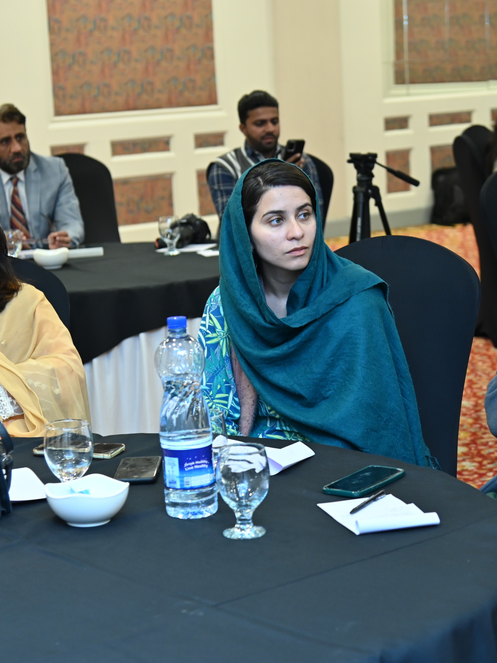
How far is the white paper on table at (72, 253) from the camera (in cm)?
436.7
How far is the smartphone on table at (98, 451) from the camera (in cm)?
200.4
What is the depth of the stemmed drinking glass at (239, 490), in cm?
152.0
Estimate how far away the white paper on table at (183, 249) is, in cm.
442.6
